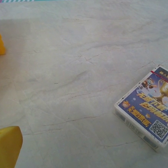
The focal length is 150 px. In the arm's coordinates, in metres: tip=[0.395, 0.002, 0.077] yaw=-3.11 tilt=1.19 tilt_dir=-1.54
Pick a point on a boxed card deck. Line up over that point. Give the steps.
Boxed card deck: at (159, 105)
Where the gripper would land: (95, 160)
Gap right in the image: about 0.070 m
Gap up in the image: about 0.048 m
Image right, in the arm's axes = (cos(yaw), sin(yaw)) = (cos(-3.11), sin(-3.11)) = (-1.000, -0.032)
Image up, in the arm's axes = (-sin(yaw), cos(yaw)) = (0.032, -1.000)
Move = gap right * image right + gap up * image up = 0.070 * (-1.000, -0.032) + 0.048 * (0.032, -1.000) = (-0.068, -0.050) m
New position = tip + move = (0.395, 0.002) + (-0.068, -0.050) = (0.327, -0.048) m
Distance to move = sqrt((-0.068)^2 + (-0.050)^2) = 0.084 m
Already lined up (within 0.02 m)? 0.084 >= 0.02, so no
